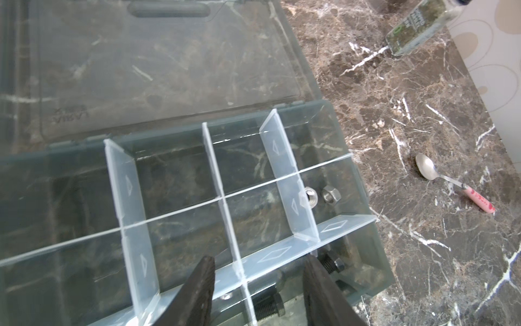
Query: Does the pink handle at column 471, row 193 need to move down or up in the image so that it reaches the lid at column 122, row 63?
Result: up
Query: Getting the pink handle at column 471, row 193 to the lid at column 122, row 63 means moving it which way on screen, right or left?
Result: left
